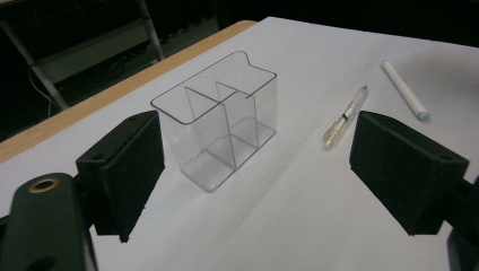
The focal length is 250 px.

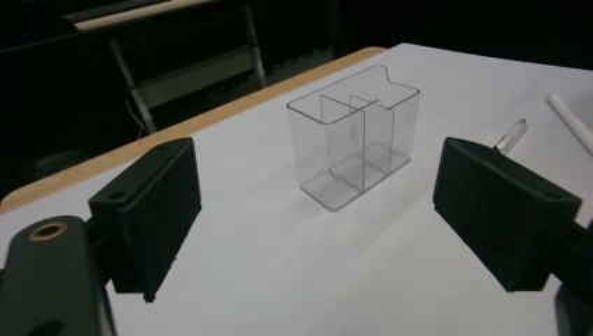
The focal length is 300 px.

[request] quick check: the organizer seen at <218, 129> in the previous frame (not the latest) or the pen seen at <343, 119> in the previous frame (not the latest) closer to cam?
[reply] The organizer is in front.
